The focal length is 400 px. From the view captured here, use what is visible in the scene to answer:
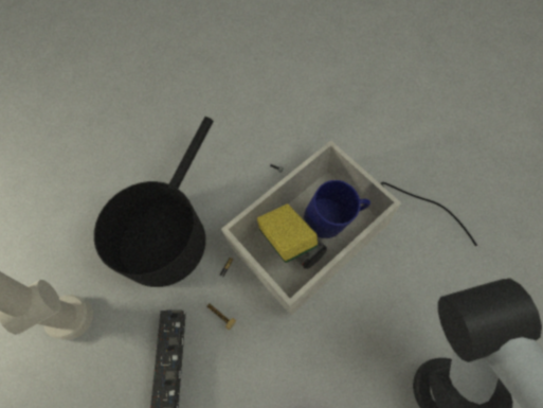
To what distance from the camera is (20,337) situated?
0.85 metres

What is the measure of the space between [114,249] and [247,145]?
38.7 cm

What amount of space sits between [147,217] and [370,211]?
51.4 centimetres

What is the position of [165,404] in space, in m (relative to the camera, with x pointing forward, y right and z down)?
(0.749, -0.192, 0.365)

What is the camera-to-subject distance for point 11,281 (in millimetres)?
665

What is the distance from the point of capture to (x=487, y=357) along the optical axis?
50.0 cm

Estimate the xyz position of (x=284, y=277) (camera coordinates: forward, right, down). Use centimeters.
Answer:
(86.3, 2.8, 15.7)

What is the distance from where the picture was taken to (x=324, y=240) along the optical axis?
2.917 ft

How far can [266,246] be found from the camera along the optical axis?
2.929ft

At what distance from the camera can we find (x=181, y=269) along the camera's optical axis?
2.724 feet

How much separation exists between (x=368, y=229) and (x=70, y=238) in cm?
66.5

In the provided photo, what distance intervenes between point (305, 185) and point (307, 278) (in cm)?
21.0

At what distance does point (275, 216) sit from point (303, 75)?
0.47m

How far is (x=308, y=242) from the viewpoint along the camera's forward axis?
749mm

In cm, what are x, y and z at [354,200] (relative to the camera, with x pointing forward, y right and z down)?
(78.2, 16.3, -0.6)

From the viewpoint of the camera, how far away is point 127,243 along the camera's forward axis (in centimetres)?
91.8

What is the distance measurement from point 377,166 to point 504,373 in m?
0.56

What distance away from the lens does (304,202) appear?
0.93 m
